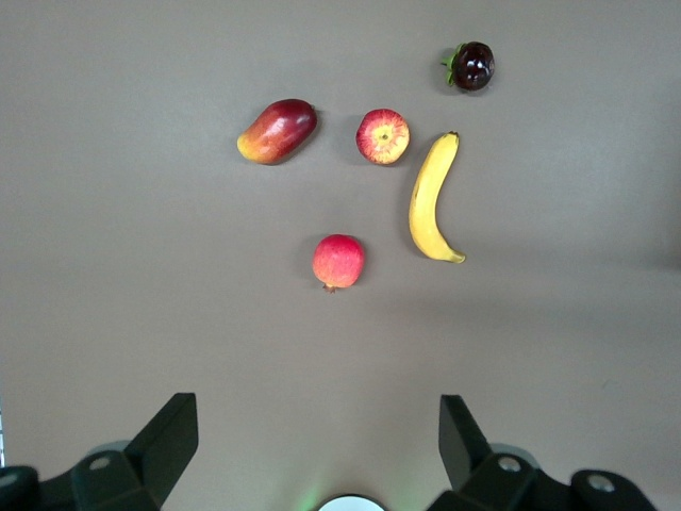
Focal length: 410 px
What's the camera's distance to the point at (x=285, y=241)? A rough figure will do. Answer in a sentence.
Its depth is about 26 inches.
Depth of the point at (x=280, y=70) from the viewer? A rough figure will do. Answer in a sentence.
Its depth is about 24 inches.
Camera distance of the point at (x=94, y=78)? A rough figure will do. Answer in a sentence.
It's about 25 inches away.
